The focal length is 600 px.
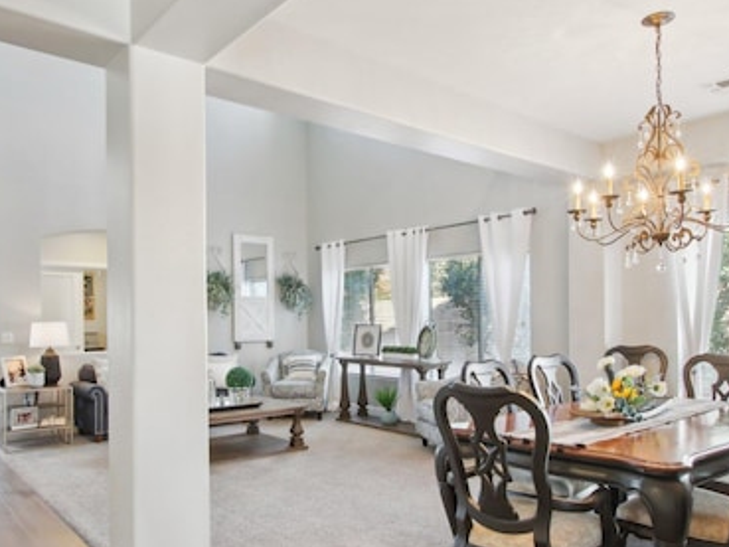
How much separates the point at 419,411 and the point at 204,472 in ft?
10.9

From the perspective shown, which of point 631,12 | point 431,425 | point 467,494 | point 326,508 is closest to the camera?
point 467,494

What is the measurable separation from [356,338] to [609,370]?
3.53 meters

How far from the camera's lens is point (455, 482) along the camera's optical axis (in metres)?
2.38

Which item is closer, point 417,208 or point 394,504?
point 394,504

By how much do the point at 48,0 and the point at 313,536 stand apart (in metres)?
2.95

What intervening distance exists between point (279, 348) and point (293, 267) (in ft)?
3.98

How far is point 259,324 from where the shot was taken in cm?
844

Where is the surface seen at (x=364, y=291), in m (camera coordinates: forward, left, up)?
(8.13, 0.00, -0.26)

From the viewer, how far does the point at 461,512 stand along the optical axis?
236cm

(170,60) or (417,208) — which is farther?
(417,208)

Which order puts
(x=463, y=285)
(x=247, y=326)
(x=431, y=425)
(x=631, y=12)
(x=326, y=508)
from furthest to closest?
(x=247, y=326) → (x=463, y=285) → (x=431, y=425) → (x=326, y=508) → (x=631, y=12)

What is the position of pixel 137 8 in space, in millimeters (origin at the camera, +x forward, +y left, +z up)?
(2530, 925, 1070)

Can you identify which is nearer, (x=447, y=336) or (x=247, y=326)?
(x=447, y=336)

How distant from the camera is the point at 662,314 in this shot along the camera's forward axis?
16.5 feet

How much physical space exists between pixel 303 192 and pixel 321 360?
2.68 metres

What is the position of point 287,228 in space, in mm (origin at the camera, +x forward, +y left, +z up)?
(8954, 1135, 648)

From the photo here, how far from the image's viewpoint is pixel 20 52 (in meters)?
7.06

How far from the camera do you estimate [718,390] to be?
382 cm

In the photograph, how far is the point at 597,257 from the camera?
526cm

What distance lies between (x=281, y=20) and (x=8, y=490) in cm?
391

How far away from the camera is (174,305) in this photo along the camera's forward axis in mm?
2619

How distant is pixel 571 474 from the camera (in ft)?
7.86
